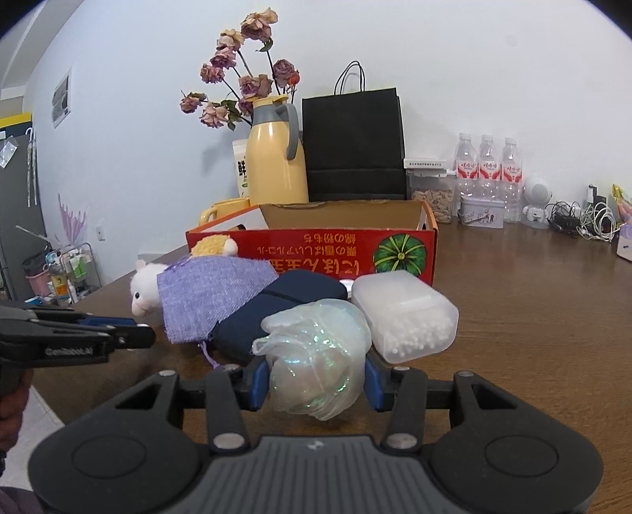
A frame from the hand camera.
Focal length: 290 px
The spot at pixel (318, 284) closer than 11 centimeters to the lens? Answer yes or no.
No

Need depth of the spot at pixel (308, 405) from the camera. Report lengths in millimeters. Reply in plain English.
From the lens, the spot at pixel (308, 405) is about 119 millimeters away.

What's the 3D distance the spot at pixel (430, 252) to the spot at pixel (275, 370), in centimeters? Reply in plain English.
Measured point to point, the spot at pixel (430, 252) and the spot at pixel (275, 370) are 23.5 centimeters apart.

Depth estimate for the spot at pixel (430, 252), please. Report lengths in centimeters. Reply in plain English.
Along the camera's viewing axis, the spot at pixel (430, 252) is 29.4 centimeters out.

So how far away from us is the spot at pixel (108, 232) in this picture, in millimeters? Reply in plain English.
The estimated depth of the spot at pixel (108, 232) from the camera is 1302 millimeters.

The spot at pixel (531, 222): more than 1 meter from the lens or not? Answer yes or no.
No

